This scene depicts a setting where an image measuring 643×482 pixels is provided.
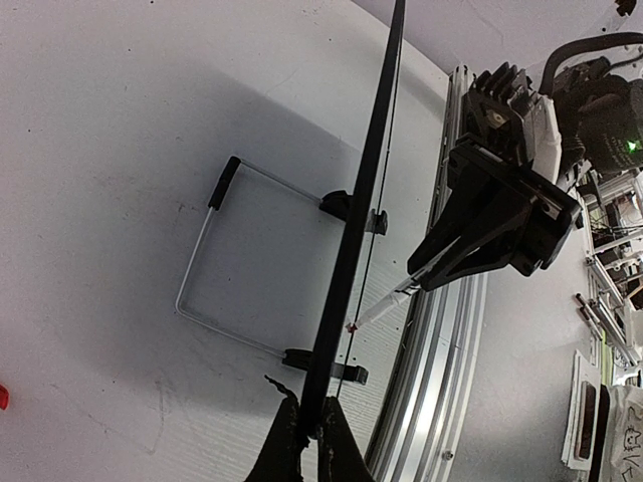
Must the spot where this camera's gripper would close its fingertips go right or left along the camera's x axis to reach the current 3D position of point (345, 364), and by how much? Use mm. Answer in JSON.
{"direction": "right", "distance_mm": 29}

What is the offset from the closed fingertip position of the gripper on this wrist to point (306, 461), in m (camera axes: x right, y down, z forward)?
(-0.005, 0.139, 0.152)

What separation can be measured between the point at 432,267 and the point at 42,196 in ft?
0.989

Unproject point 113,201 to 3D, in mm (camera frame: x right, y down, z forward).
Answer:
(-167, -28, 252)

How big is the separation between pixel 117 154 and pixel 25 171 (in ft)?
0.289

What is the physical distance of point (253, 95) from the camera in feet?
1.184

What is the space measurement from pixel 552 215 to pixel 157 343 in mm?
290

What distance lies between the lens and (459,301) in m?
0.378

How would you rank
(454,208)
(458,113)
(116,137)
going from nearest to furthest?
(454,208)
(116,137)
(458,113)

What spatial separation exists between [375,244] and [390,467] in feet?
0.755

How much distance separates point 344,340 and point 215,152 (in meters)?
0.215

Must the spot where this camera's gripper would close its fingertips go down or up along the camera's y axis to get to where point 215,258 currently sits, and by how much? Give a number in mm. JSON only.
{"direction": "up", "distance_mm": 32}

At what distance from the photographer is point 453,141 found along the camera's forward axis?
503 mm

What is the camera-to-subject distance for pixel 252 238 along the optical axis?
30.0 centimetres

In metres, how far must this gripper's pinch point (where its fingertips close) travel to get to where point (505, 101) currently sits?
0.148

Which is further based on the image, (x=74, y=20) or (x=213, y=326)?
(x=74, y=20)

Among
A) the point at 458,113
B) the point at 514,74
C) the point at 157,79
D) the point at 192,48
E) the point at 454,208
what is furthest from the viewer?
the point at 458,113

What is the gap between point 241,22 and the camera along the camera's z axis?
40.2 centimetres

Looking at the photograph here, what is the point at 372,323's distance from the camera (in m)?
0.325

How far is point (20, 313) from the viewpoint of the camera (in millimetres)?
186

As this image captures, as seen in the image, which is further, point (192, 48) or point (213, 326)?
point (192, 48)

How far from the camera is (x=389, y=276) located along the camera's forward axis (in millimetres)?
355

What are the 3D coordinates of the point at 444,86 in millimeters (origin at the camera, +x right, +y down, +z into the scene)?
(258, -290, 595)

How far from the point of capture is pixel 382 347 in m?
0.321

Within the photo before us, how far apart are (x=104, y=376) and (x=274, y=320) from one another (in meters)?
0.146

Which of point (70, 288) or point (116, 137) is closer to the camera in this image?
point (70, 288)

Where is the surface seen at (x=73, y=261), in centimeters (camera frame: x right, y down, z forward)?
(-18.5, 2.1, 22.0)
